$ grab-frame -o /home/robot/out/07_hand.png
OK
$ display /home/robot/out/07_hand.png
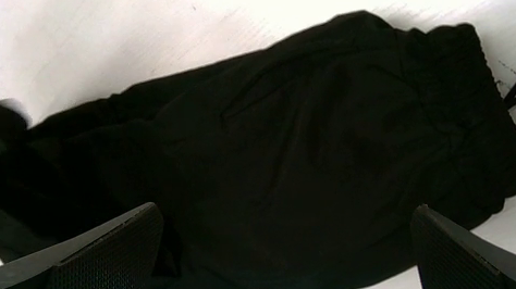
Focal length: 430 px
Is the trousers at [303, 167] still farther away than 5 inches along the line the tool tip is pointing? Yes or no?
no
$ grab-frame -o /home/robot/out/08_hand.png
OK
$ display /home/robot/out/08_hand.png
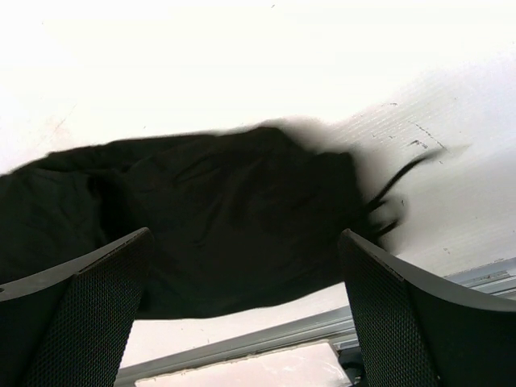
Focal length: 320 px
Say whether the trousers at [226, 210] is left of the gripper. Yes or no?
yes
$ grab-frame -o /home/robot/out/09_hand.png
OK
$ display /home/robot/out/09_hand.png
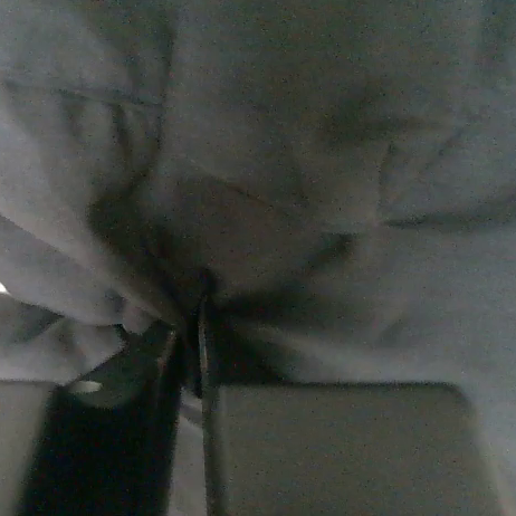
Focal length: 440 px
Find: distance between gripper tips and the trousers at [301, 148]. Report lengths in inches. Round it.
3
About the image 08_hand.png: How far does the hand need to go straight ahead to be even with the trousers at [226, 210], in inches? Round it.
5
